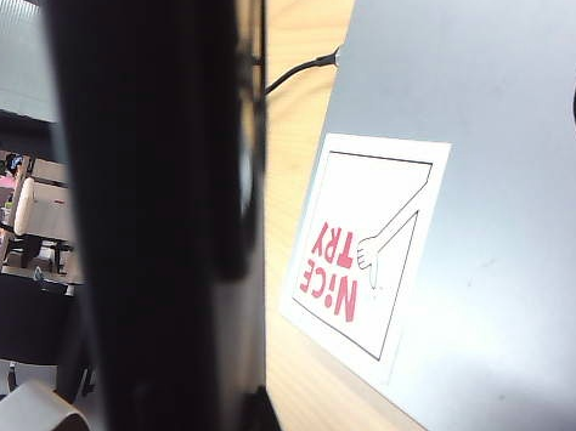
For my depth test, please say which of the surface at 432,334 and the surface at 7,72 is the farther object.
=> surface at 7,72
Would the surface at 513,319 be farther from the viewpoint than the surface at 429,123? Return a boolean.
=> False
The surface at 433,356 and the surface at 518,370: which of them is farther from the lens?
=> surface at 433,356
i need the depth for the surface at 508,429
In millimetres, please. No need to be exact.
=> 158
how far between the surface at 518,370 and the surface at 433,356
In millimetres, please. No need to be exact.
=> 33
